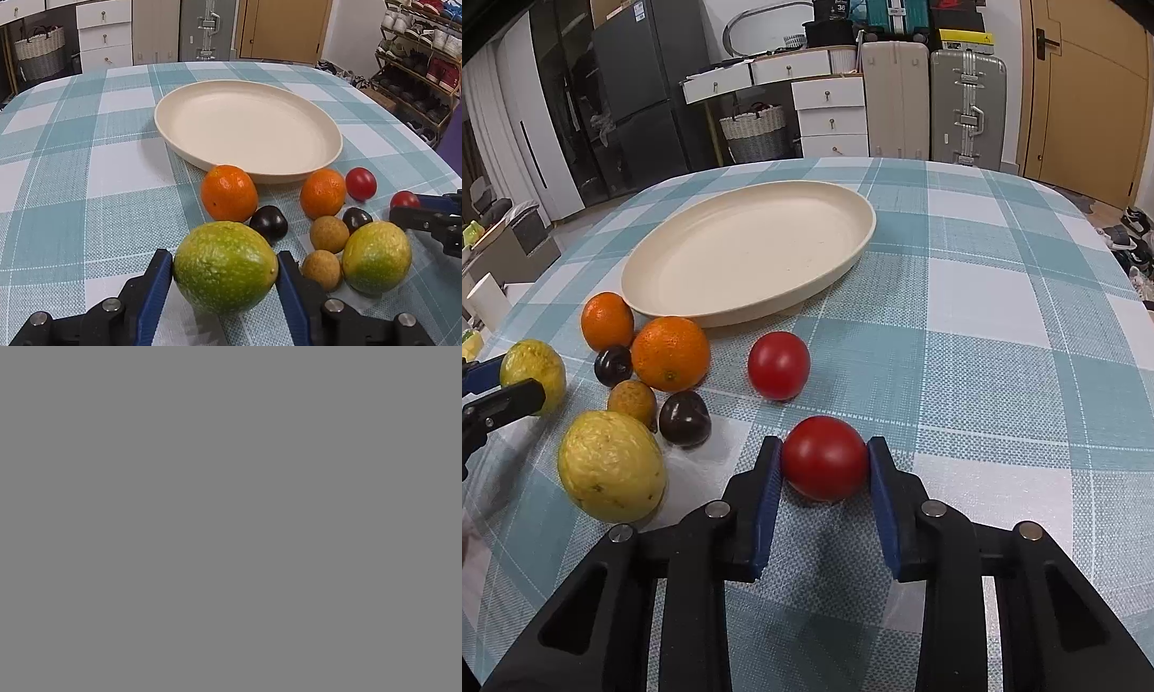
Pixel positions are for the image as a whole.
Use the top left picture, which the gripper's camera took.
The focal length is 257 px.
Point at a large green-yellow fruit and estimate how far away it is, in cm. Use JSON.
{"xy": [226, 278], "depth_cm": 9.8}
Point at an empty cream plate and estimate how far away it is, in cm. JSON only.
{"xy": [247, 133], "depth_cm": 27.5}
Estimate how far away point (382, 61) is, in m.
1.54
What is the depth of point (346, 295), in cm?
15.0
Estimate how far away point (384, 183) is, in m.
0.24
